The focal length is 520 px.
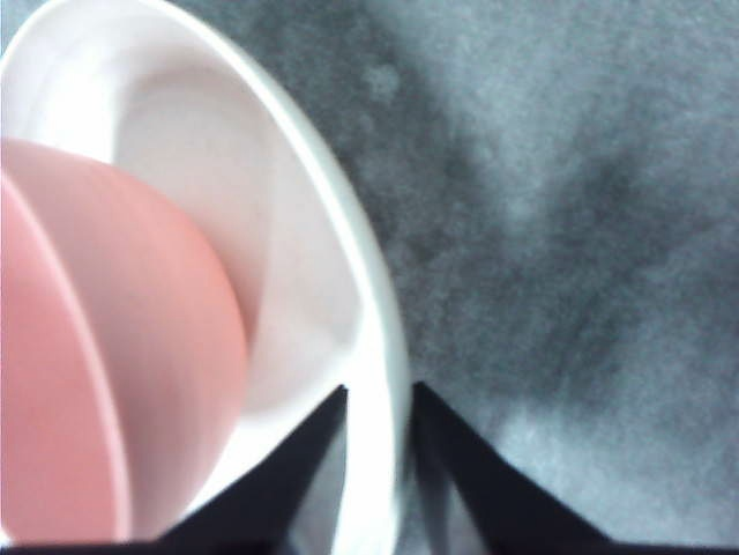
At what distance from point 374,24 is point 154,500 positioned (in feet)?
0.379

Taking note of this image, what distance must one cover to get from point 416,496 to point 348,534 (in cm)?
2.3

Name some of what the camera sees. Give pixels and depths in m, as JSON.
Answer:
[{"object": "bowl", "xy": [117, 348], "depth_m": 0.101}]

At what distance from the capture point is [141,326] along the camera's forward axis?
0.106 m

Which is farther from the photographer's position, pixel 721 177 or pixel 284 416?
pixel 284 416

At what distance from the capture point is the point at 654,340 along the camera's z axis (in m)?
0.103

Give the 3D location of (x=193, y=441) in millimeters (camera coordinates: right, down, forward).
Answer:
(-42, 38, 119)

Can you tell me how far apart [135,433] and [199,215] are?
69 mm

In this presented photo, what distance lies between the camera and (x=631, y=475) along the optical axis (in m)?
0.111

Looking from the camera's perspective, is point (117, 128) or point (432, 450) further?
point (117, 128)

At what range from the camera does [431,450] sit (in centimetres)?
9.6

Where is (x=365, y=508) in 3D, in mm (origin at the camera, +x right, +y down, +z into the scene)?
(-4, 61, 138)

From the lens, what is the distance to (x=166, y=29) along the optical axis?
13.7 centimetres

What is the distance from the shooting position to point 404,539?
147 mm

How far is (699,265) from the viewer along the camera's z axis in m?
0.096

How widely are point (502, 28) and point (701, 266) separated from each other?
0.197 feet

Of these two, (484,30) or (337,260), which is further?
(337,260)

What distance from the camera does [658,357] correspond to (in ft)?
0.338
